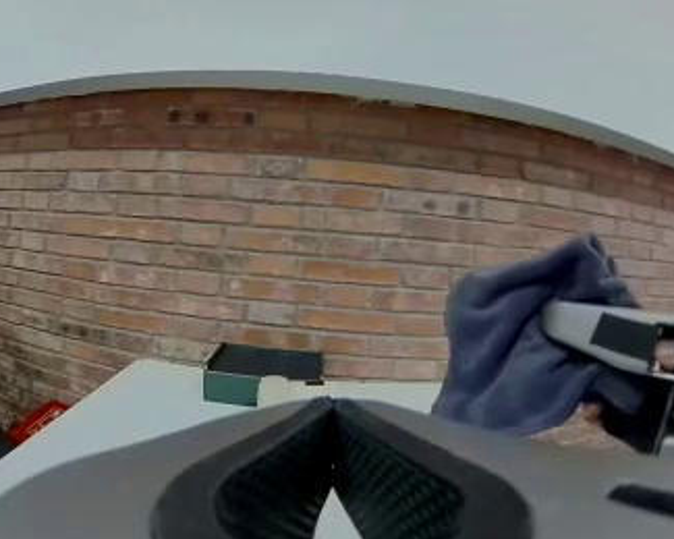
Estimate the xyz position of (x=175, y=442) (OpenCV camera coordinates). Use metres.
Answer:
(-0.044, 0.048, 0.075)

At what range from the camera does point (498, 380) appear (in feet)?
0.63

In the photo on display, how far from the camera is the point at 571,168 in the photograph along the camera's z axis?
2.406ft

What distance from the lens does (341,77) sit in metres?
0.56

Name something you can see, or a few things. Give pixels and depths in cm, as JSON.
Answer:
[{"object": "cloth", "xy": [529, 338], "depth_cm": 18.7}]

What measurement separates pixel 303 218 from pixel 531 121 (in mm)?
613

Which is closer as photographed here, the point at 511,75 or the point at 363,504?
the point at 363,504

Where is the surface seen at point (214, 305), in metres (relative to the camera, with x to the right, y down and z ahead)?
(-0.298, 0.091, 0.737)

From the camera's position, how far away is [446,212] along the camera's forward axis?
732 mm

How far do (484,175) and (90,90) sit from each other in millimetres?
1028

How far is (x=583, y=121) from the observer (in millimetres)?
582

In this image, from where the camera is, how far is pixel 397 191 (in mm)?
722

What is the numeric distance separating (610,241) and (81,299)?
1.53m

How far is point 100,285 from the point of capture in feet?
2.36

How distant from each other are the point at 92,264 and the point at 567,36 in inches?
53.44

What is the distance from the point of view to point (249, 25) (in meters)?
0.53

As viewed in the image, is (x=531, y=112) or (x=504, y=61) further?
(x=531, y=112)
